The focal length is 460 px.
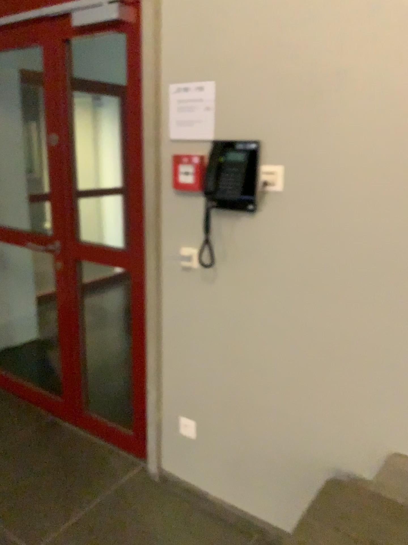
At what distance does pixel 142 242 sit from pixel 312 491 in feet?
4.02

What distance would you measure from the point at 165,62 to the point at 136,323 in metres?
1.12

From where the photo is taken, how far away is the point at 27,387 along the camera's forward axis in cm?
300

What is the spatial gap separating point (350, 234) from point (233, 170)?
45cm

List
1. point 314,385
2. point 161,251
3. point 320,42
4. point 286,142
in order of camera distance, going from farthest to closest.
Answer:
point 161,251, point 314,385, point 286,142, point 320,42

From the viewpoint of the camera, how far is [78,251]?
7.68ft

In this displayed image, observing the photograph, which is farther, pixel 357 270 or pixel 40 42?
pixel 40 42

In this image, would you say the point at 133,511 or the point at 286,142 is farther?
the point at 133,511

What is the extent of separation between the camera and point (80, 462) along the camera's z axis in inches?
93.3

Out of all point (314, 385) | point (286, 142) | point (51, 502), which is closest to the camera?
point (286, 142)

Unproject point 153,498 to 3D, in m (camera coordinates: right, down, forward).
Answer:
(-0.23, 1.07, 2.14)

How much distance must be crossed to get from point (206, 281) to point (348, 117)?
818mm

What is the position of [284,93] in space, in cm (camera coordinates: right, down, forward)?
(27, -58, 154)

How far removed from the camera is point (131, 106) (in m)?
1.88

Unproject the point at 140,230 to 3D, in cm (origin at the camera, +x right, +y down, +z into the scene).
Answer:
(-28, -16, 204)

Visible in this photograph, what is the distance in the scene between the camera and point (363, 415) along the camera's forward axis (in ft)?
5.28

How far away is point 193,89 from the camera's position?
5.71 ft

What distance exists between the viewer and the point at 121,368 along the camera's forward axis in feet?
11.3

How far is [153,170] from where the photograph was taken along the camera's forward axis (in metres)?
1.91

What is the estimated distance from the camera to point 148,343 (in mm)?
2109

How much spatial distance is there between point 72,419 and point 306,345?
5.26 ft

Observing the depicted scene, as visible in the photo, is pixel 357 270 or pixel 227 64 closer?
pixel 357 270

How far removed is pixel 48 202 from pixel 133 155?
69 cm
